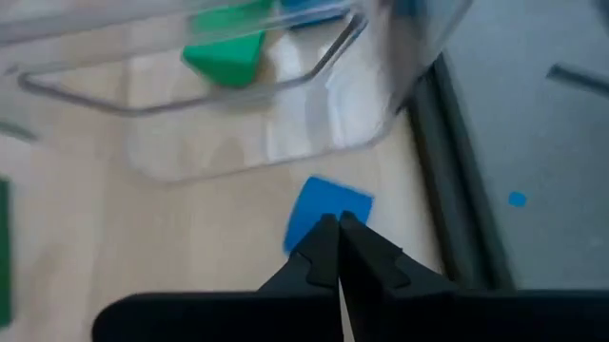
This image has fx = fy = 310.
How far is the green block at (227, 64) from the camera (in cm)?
15.5
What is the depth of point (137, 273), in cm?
13.6
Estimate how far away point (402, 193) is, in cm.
14.1
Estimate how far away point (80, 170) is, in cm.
15.4
